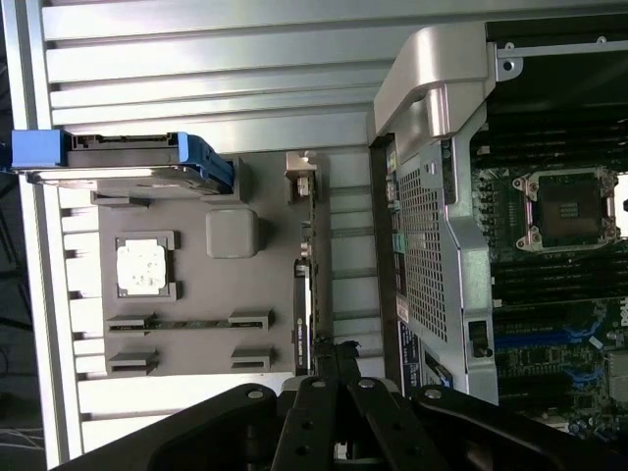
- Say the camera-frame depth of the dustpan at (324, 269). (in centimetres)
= no dustpan visible
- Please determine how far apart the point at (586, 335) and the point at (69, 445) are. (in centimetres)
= 50.8
